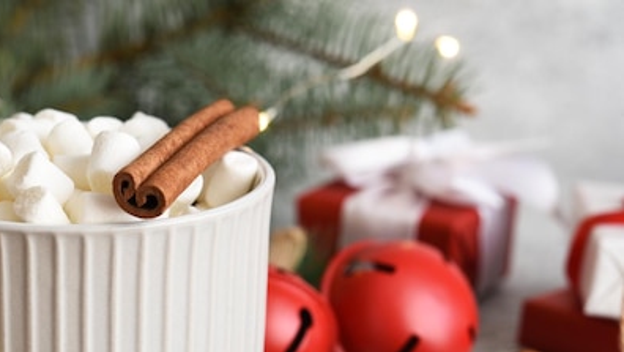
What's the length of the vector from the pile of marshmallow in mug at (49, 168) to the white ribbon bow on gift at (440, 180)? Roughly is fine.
Around 24 cm

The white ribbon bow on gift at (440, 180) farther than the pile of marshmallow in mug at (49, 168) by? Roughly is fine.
Around 21 cm

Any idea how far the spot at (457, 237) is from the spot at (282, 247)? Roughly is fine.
Around 6 cm

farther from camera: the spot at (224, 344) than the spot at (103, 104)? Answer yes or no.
No

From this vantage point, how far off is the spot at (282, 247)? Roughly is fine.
Around 61 cm

